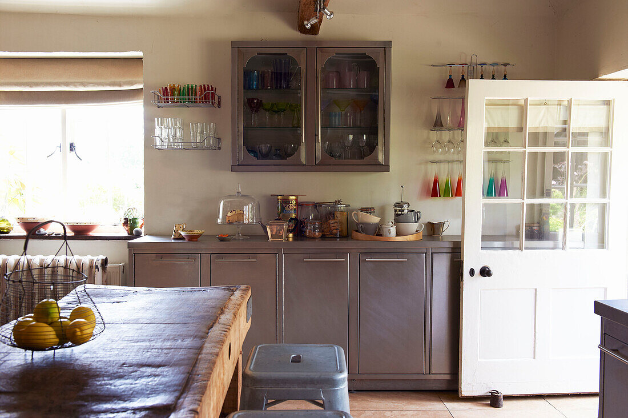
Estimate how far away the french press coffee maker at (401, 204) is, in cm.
327.3
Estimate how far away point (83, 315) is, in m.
1.334
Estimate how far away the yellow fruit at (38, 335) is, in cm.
123.3
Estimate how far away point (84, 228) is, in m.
3.664
